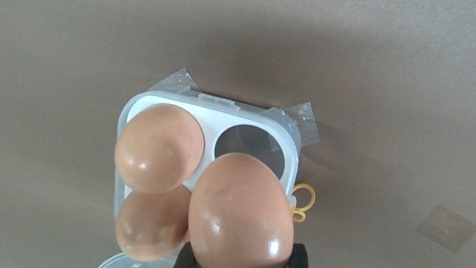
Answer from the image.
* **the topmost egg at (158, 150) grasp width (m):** 0.048
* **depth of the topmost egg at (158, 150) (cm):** 16.9
